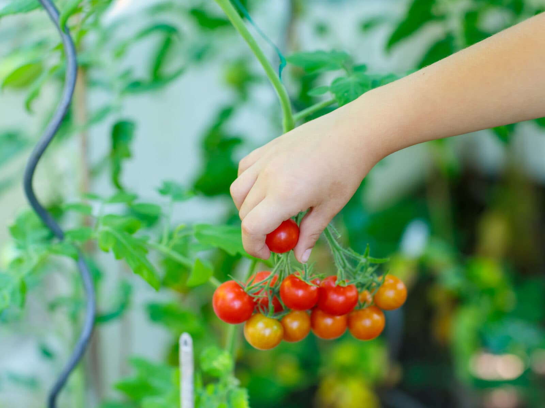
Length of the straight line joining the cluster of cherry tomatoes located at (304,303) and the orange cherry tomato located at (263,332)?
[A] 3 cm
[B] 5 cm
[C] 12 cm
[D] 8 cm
A

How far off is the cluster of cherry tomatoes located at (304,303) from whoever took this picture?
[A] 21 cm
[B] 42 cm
B

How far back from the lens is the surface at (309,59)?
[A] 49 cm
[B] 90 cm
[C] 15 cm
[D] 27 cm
A

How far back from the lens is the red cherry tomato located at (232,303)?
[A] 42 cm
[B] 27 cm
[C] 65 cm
A

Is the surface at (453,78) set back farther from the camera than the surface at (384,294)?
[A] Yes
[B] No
B

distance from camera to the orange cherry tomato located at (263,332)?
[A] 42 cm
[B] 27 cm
A

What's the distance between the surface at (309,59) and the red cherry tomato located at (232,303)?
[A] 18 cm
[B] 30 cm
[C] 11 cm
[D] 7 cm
A

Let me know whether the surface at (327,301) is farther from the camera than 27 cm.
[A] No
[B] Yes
B

